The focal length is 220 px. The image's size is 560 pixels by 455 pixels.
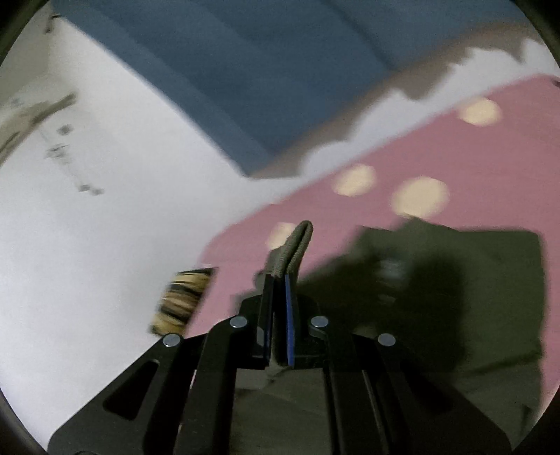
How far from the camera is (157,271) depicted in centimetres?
114.2

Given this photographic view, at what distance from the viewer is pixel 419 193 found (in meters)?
0.376

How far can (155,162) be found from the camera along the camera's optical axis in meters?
1.114

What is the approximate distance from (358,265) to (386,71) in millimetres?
525

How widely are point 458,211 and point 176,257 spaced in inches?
54.44

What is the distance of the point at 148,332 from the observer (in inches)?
39.48

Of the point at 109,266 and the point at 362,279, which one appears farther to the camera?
the point at 109,266

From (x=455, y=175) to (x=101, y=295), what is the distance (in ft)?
5.079

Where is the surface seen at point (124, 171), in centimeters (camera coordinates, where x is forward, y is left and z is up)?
(108.4, 100.3, 35.4)

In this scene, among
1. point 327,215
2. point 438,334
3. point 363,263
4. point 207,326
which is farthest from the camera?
point 207,326

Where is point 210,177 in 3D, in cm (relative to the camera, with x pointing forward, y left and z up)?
(110.3, 38.2, 26.9)

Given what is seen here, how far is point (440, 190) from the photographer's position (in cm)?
33.9

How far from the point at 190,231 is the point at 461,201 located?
1.405 m

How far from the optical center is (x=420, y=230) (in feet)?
0.960

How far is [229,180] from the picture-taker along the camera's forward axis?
108.6cm

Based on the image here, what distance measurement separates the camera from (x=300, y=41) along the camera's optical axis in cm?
43.2

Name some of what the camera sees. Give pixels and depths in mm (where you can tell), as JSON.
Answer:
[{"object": "garment", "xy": [296, 248]}, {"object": "blue curtain", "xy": [245, 69], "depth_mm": 535}, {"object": "white wall", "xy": [87, 227]}]

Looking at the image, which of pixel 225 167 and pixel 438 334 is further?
pixel 225 167
